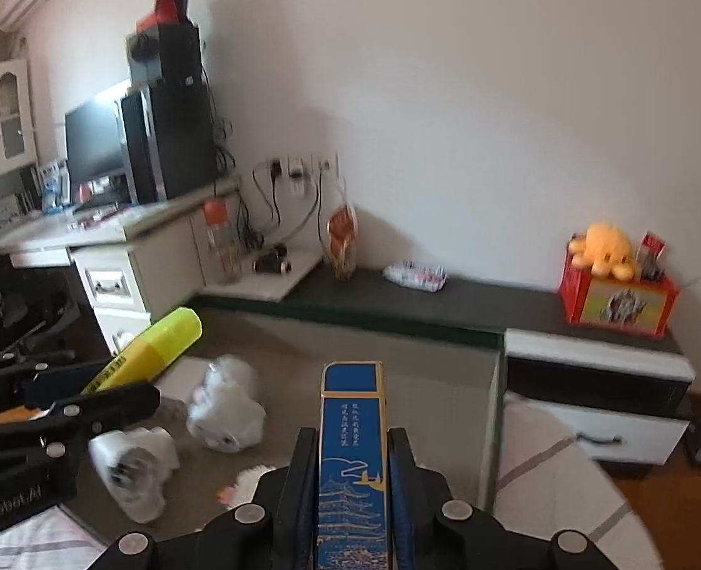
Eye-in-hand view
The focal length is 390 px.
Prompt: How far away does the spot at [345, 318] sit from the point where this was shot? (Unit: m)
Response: 0.307

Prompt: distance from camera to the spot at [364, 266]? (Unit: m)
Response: 1.308

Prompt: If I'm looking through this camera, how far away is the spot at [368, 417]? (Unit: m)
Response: 0.106

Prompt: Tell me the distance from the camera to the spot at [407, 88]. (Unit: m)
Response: 1.025

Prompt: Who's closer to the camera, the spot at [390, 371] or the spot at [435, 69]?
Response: spot at [390, 371]

